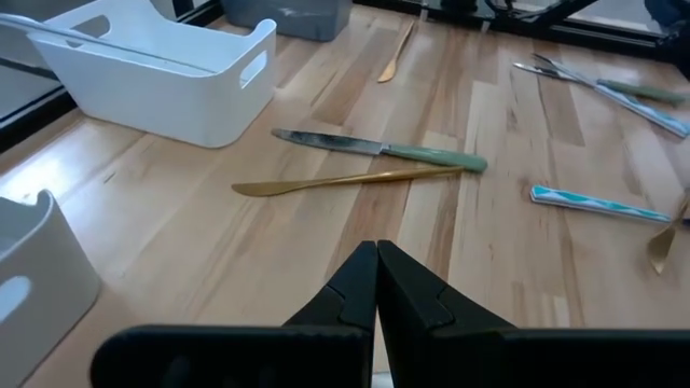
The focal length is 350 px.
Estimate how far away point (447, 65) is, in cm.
48.8
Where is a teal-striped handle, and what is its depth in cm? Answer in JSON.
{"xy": [547, 195], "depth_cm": 30.8}
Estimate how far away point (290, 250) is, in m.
0.26
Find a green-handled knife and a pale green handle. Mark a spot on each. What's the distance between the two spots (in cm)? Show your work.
Green-handled knife: pixel (331, 141), depth ≈ 35.0 cm
Pale green handle: pixel (437, 156), depth ≈ 33.9 cm
Offset across the image ≈ 10.4 cm
Depth offset = 35.0 − 33.9 = 1.1 cm
Straight-line distance = √(offset across the image² + depth offset²) = √(10.4² + 1.1²) = 10.5 cm
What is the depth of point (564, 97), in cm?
44.8
